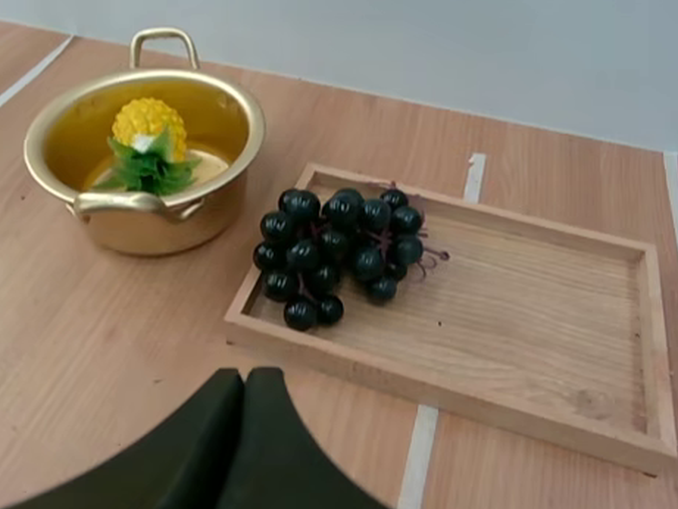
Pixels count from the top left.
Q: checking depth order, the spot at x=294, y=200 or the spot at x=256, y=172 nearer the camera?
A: I'd say the spot at x=294, y=200.
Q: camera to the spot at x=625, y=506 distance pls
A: Roughly 31.4 cm.
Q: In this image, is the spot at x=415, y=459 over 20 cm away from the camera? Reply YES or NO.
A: YES
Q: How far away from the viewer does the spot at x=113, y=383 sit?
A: It's about 34.3 cm away.
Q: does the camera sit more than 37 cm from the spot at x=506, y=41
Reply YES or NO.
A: YES
